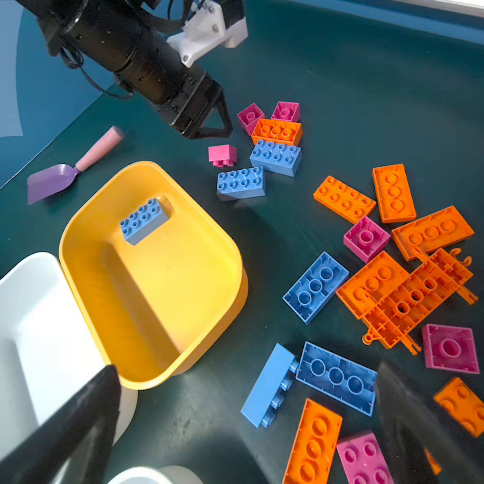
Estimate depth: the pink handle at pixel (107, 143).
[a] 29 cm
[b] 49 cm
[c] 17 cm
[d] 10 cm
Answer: [b] 49 cm
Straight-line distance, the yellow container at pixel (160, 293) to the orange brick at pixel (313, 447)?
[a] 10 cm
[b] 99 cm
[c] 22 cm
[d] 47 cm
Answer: [c] 22 cm
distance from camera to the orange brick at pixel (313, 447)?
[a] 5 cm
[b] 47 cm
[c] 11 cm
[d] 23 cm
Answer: [d] 23 cm
